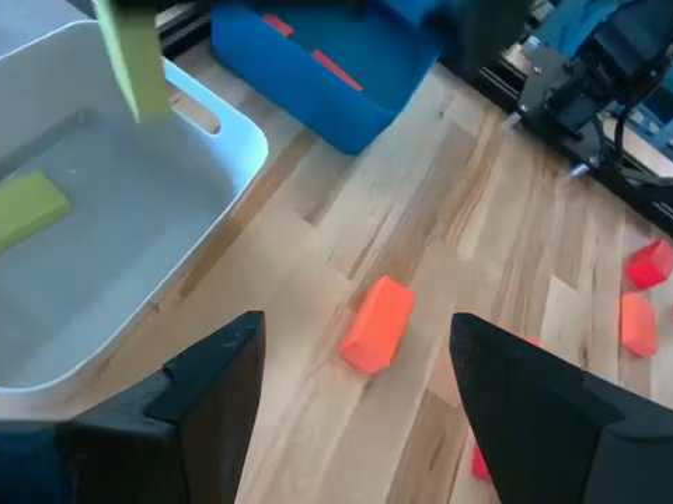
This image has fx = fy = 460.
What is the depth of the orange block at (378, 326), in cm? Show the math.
Real size ≈ 6.6 cm
Opposite edges: (359, 367), (399, 284)
Apparent size = sqrt((399 - 359)^2 + (367 - 284)^2) = 92 px
Distance from the camera = focal length * real size / apparent size = 460 * 6.6 / 92 = 33.0 cm
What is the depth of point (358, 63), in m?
0.488
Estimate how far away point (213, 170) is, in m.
0.321
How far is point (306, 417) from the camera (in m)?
0.292
